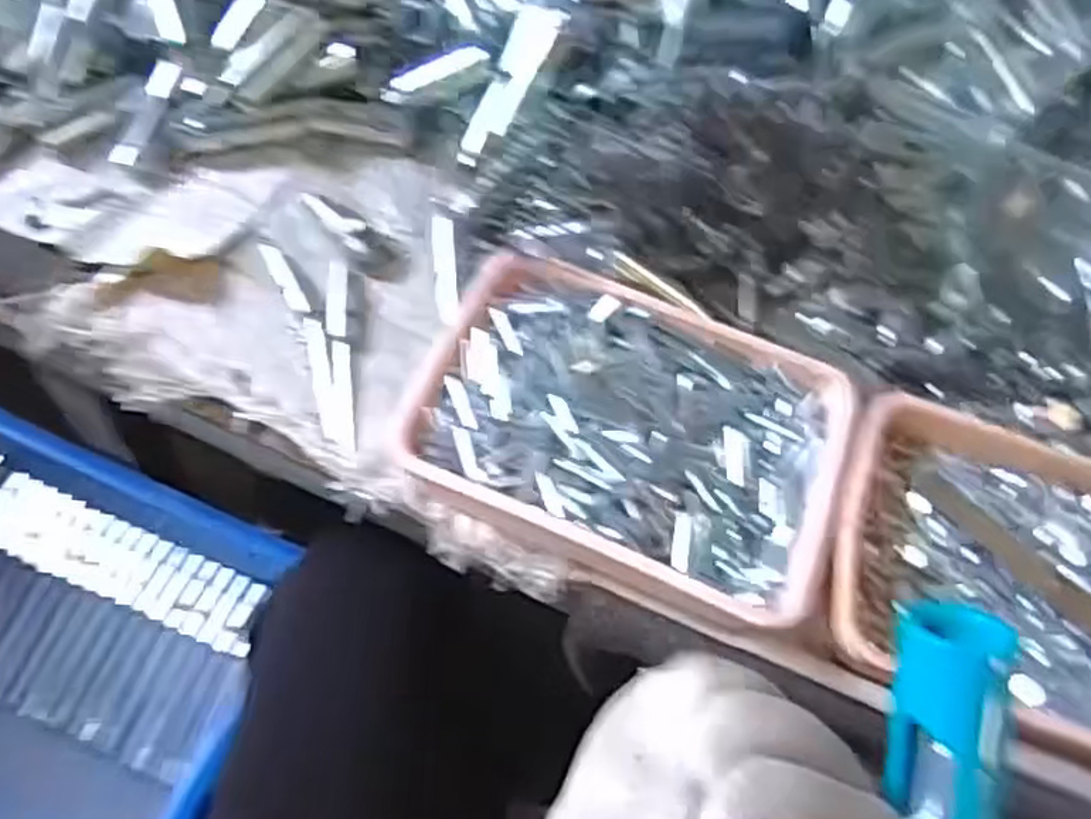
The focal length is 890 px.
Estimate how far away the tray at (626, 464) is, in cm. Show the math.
Endpoints: (405, 391), (828, 557)
Real span ≈ 22.2 cm
Span in pixels = √((828 − 405)² + (557 − 391)²) = 454 px
Distance from the camera = focal length × real span ÷ span in pixels = 890 × 22.2 ÷ 454 = 43.5 cm
